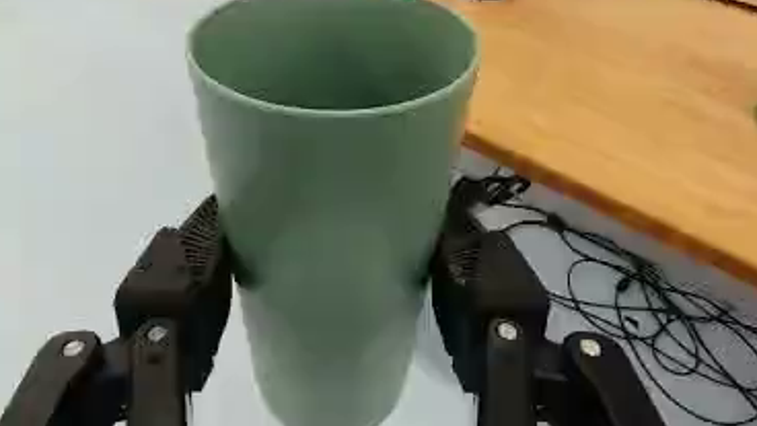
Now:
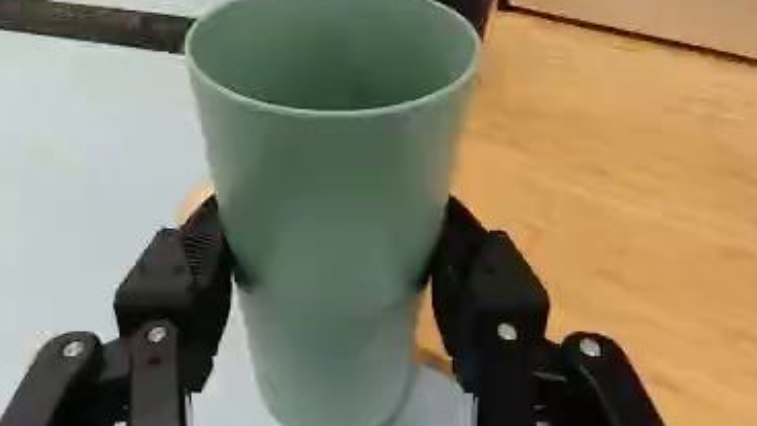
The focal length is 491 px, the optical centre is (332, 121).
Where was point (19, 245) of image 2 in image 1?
[108, 135]
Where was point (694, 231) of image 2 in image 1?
[651, 90]
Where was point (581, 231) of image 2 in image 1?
[566, 80]
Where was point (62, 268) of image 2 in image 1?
[142, 157]
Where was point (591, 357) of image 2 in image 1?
on the gripper
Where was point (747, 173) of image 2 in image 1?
[706, 67]
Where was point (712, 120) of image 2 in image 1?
[692, 35]
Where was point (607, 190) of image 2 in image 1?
[594, 62]
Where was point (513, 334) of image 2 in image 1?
on the gripper
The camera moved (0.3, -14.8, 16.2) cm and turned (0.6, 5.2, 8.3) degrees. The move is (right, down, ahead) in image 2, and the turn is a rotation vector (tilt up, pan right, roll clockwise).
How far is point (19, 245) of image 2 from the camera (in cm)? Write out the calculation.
Match in image 1: (108, 135)
Lens distortion: small
Without the rotation = (108, 135) rotated by (-0.6, -5.2, -8.3) degrees = (57, 178)
Parallax in y = 178 - 245 = -67 px
Pixels from centre = 178 - 121 = 57 px
Depth = (focal length * move down - pixels from centre * move ahead) / parallax = (491 * (-14.8) - 57 * 16.2) / (-67) = (-7266.8 - 923.4) / (-67) = -8190.2 / (-67) = 122.2 cm
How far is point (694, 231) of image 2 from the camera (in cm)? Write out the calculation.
Match in image 1: (651, 90)
Lens distortion: small
Without the rotation = (651, 90) rotated by (-0.6, -5.2, -8.3) degrees = (584, 56)
Parallax in y = 56 - 231 = -175 px
Pixels from centre = 56 - 121 = -65 px
Depth = (focal length * move down - pixels from centre * move ahead) / parallax = (491 * (-14.8) - (-65) * 16.2) / (-175) = (-7266.8 - (-1053)) / (-175) = -6213.8 / (-175) = 35.5 cm
